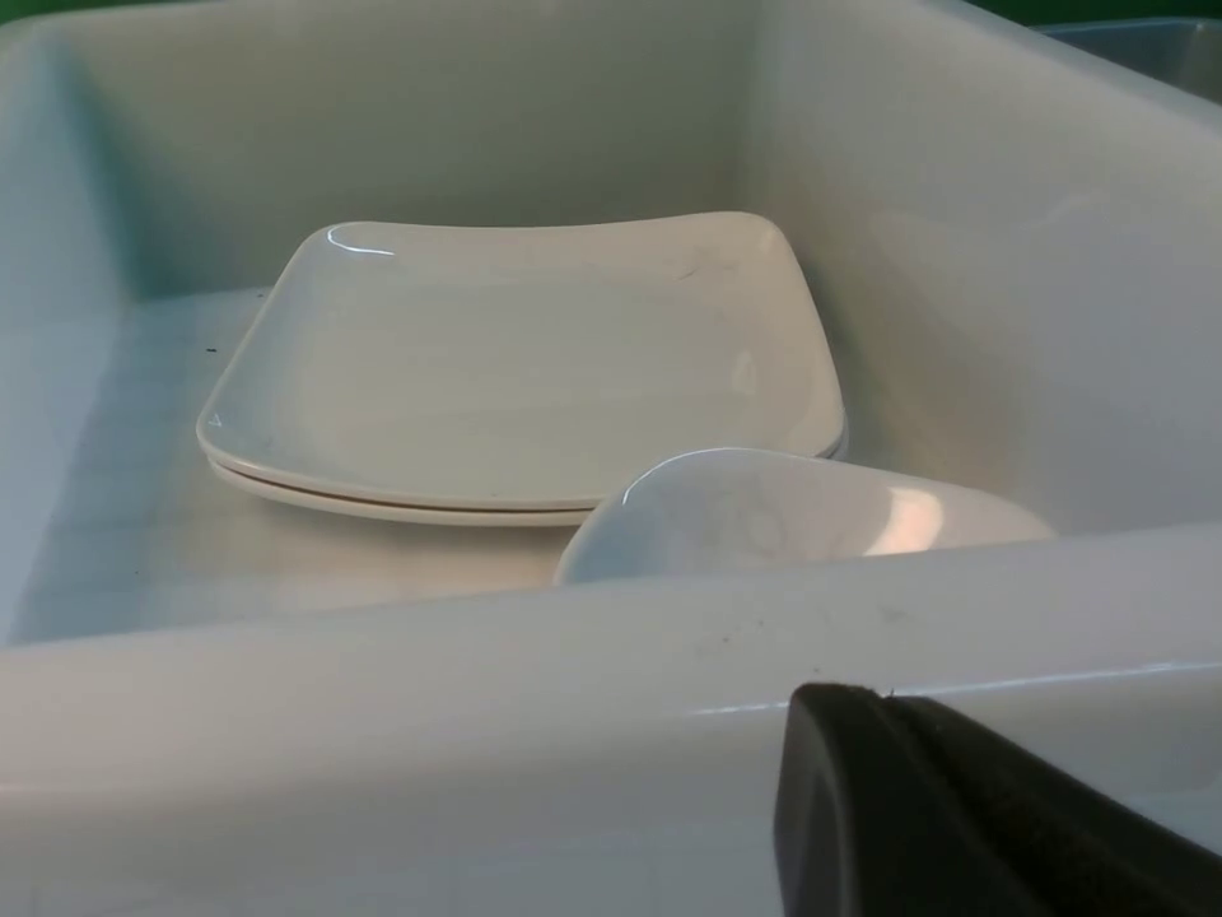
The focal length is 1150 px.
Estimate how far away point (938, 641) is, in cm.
15.8
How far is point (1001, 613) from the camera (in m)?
0.162
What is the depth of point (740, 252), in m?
0.539
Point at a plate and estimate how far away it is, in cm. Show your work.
Location: (480, 367)
Edges: (224, 373), (829, 355)
Span in pixels = √((829 - 224)² + (373 - 355)²) = 605 px
Real span ≈ 24.6 cm
Depth = focal length × real span / span in pixels = 1150 × 24.6 / 605 = 46.8 cm
